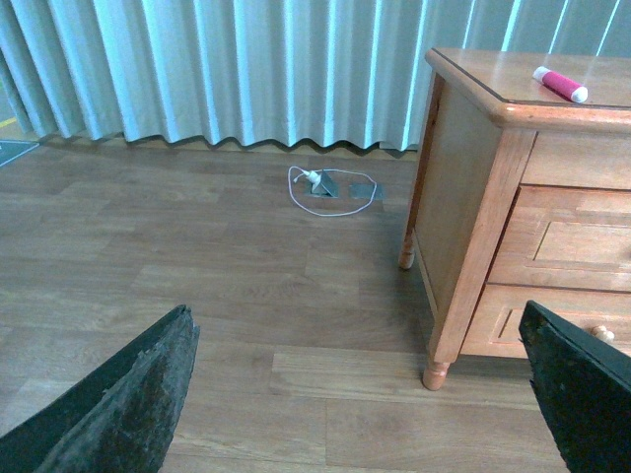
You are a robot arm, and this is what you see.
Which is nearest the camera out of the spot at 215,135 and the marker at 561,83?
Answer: The marker at 561,83
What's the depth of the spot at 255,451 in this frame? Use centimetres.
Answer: 60.7cm
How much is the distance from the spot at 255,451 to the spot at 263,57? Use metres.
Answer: 1.331m
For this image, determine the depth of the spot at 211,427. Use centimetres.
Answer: 63.9cm
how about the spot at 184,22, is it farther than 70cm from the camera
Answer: Yes
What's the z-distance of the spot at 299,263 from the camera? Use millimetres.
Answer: 1020mm
